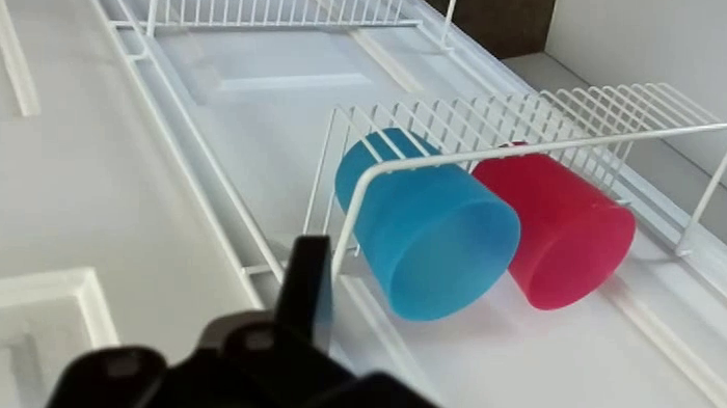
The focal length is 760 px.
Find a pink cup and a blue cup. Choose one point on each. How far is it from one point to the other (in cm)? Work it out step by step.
Pink cup: at (577, 230), depth ≈ 40.7 cm
Blue cup: at (434, 225), depth ≈ 35.0 cm
Gap across the image ≈ 8.0 cm
Depth gap = 40.7 - 35.0 = 5.7 cm
Total distance = √(gap across the image² + depth gap²) = √(8.0² + 5.7²) = 9.8 cm
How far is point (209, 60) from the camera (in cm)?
64.6
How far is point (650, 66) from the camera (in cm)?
125.4
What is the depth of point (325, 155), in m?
0.562
